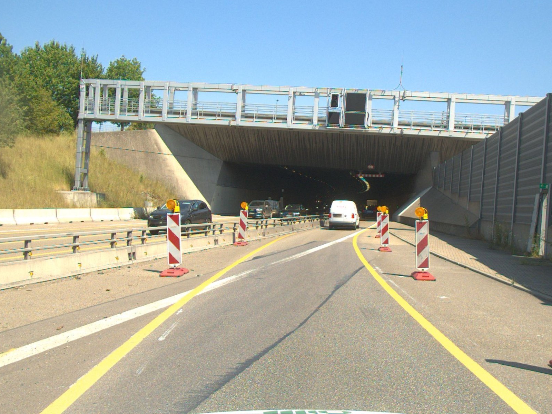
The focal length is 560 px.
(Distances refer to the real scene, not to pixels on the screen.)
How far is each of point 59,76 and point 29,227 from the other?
2926cm

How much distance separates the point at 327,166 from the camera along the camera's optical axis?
6132 centimetres

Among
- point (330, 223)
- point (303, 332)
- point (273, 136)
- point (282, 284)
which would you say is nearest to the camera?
point (303, 332)

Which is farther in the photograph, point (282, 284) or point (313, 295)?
point (282, 284)

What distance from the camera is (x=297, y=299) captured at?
9058mm

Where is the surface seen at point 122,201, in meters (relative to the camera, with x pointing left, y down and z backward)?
(11.59, -0.36, -42.21)

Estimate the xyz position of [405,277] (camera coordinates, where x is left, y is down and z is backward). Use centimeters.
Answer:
(-282, 148, -1217)

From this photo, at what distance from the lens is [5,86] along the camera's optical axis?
42.8 m

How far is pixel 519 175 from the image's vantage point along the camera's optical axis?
906 inches

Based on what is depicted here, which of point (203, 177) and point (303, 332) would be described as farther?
point (203, 177)

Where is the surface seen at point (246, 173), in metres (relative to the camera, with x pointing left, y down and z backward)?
(3.85, -4.26, -73.31)

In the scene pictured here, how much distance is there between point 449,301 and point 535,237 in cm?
852

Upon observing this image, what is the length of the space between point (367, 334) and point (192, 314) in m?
2.45

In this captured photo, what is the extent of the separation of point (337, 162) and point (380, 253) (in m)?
42.5

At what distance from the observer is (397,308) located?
846cm

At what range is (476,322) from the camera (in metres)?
7.54

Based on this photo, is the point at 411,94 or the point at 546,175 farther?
the point at 411,94

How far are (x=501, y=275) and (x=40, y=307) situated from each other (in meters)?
9.62

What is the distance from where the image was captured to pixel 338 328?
712 cm

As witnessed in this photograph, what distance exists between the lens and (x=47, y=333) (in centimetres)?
641

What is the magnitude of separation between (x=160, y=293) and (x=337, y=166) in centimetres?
5266

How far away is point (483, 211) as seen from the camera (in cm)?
3083

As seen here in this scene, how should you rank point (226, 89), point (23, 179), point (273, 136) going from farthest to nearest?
point (273, 136), point (226, 89), point (23, 179)
